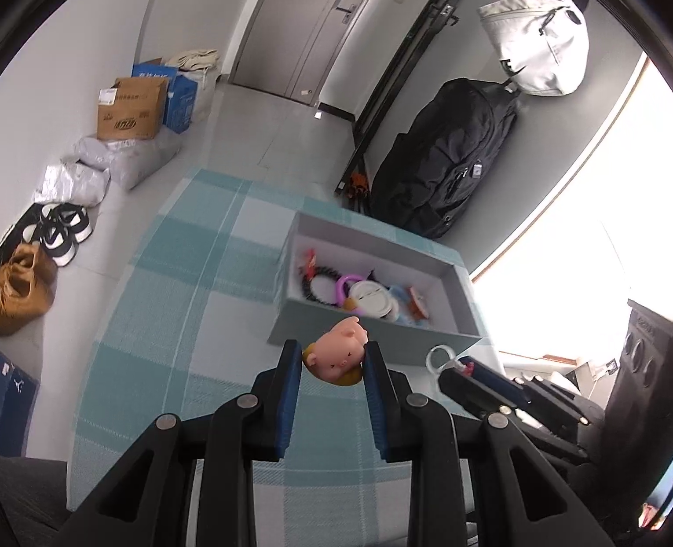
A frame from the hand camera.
> Compute the depth of the surface at x=450, y=220 in camera coordinates. Roughly is fine.
around 569 mm
> Looking at this photo, what's the depth of the surface at x=451, y=187? Roughly is fine.
around 520 mm
> Estimate depth: the surface at x=534, y=321. Roughly is fine.
around 700 mm
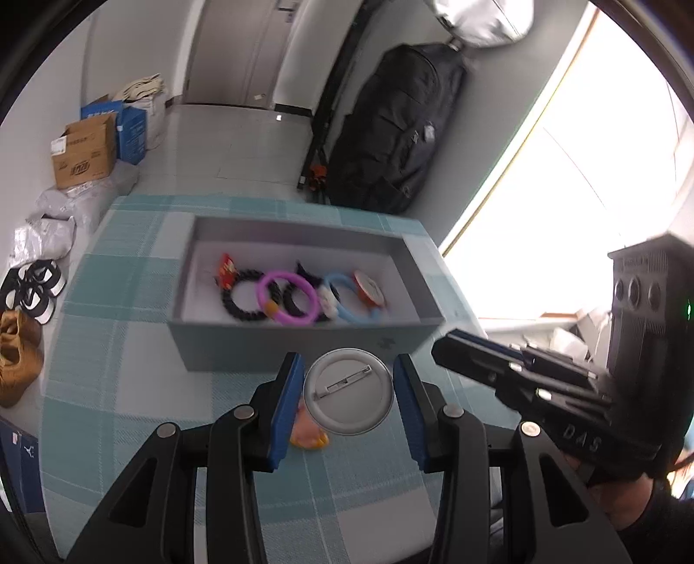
> Compute the depth of the surface at x=467, y=407 in camera coordinates. Roughly is fine.
around 218 mm
> Looking at this photo, what's the depth of the surface at x=420, y=169? Roughly is fine.
around 497 mm
> Estimate depth: the surface at x=198, y=488. Roughly is fine.
around 111 mm
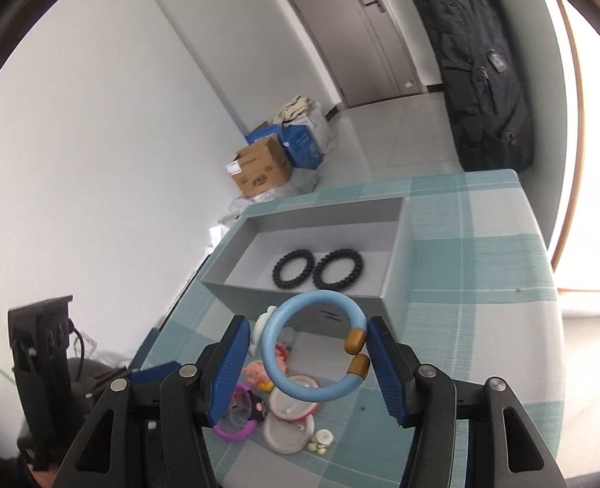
> Compute the depth of the surface at x=190, y=435 in camera coordinates. Roughly is fine.
around 46 mm
> Looking at this photo, what's the depth of the surface at x=372, y=100? Roughly is fine.
around 2160 mm
> Estimate depth: the surface at x=500, y=211. Roughly is fine.
around 193 mm
